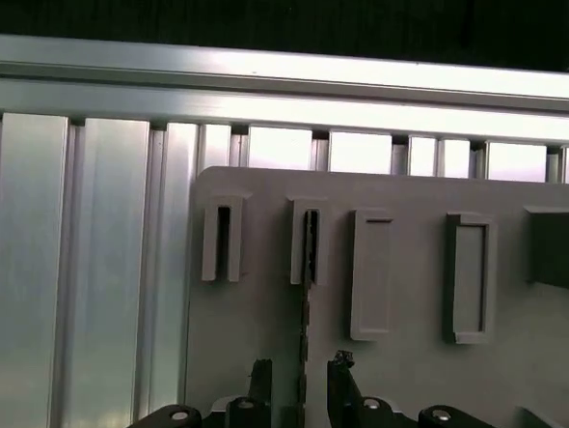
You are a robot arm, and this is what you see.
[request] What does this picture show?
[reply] A black gripper is over a grey board with raised rectangular slots, which rests on a ribbed, shiny metal surface.
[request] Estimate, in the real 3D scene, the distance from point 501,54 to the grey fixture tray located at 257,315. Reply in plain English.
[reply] The 3D distance between point 501,54 and the grey fixture tray located at 257,315 comes to 115.8 cm.
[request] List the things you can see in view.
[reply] Gripper fingers, grey slotted board, thin dark strip, ribbed metal surface, metal rail
